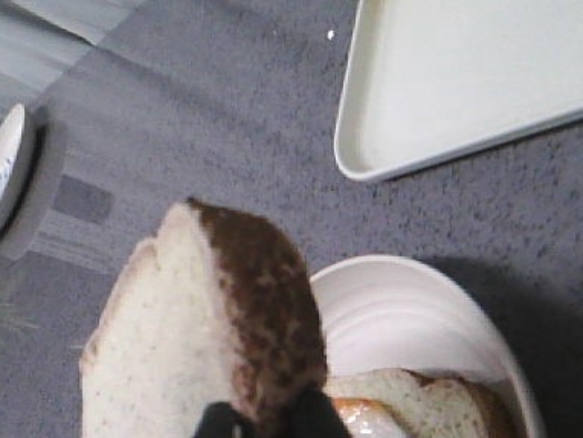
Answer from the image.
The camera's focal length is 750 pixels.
A straight line from the bread at x=151, y=376 to pixel x=182, y=385 would be 0.6 inches long.
A straight line from pixel x=379, y=22 to pixel x=554, y=132 would be 5.9 inches long.
A straight line from pixel x=193, y=325 to pixel x=64, y=83 would be 37.6 inches long.
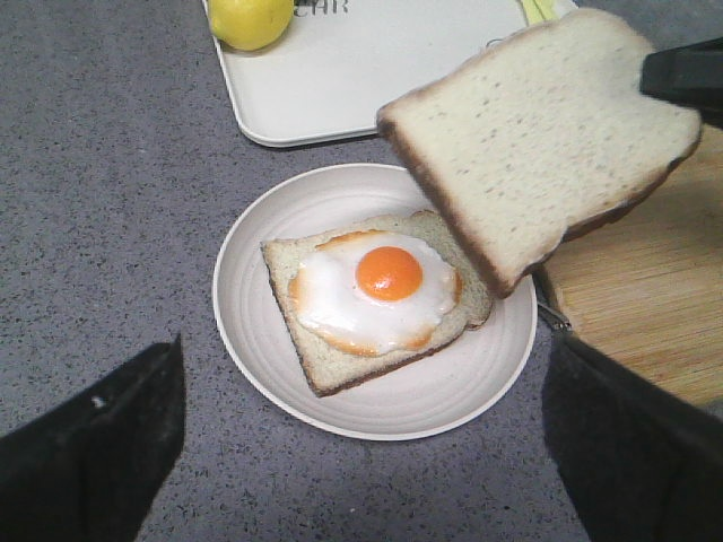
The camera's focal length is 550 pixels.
A straight line from the bread at x=542, y=136 to the plate at x=452, y=395 would be 6.0 inches long.
A straight line from pixel x=92, y=417 to pixel x=523, y=448 would be 11.2 inches long.
A straight line from pixel x=348, y=219 to pixel x=80, y=509 would be 12.7 inches long.
